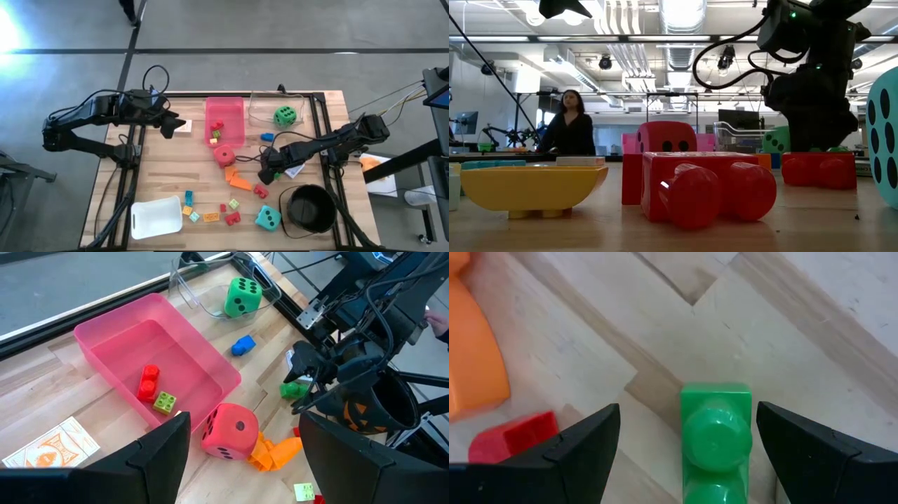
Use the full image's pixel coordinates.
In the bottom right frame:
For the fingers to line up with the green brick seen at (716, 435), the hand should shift 0.006 m to the right.
